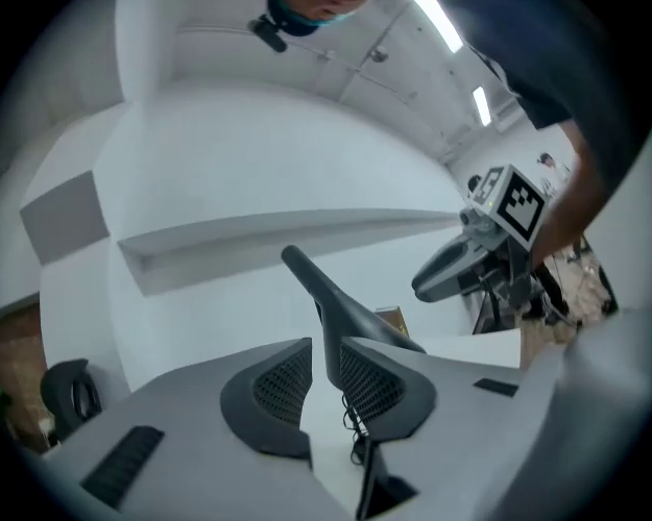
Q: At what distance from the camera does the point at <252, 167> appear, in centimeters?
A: 56
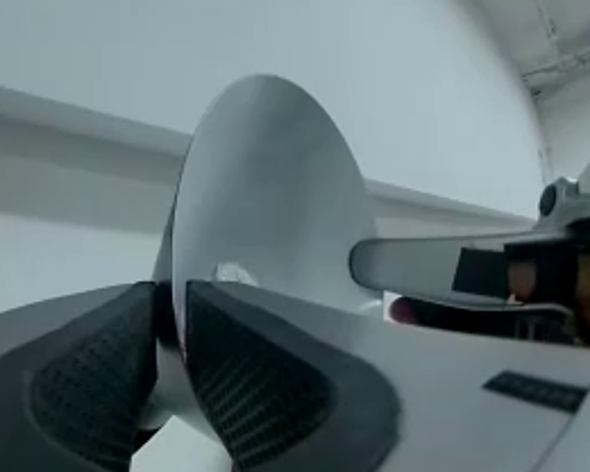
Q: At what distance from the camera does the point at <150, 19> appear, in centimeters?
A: 40
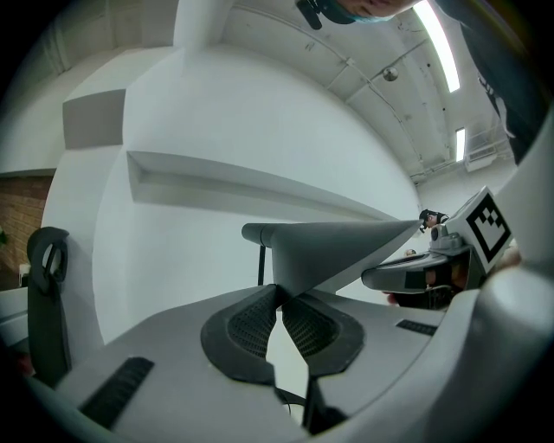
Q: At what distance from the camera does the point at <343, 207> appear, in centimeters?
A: 94
